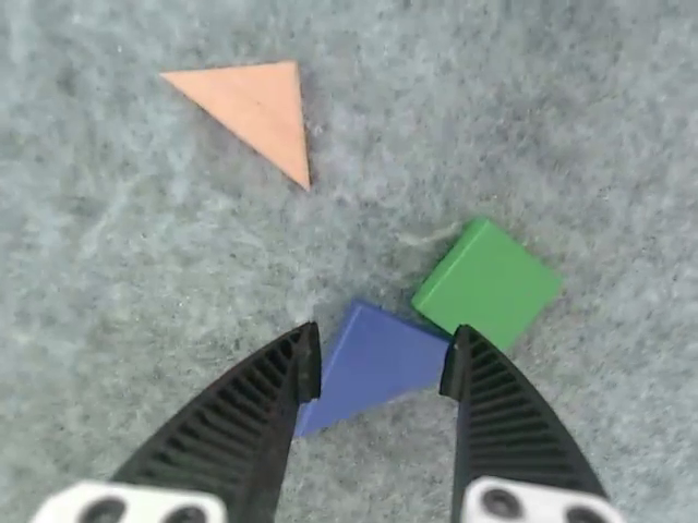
the green square at (488, 282) real width: 1.5 inches
depth order the green square at (488, 282) vs the tan triangle at (257, 108) - farther: the green square
